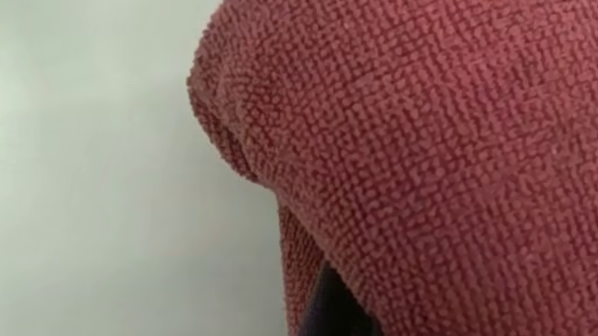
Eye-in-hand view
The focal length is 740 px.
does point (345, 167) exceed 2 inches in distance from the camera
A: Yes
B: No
A
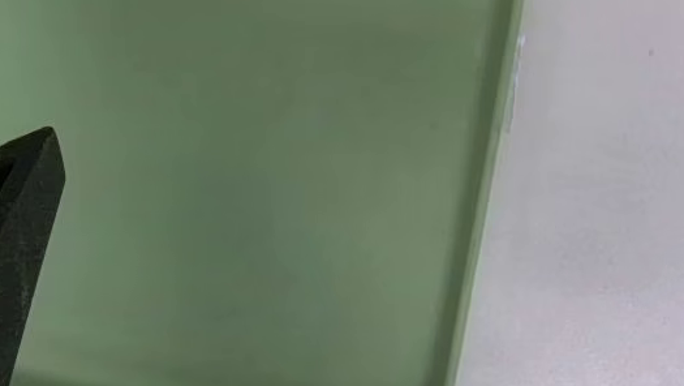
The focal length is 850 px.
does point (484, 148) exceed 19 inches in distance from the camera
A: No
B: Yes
A
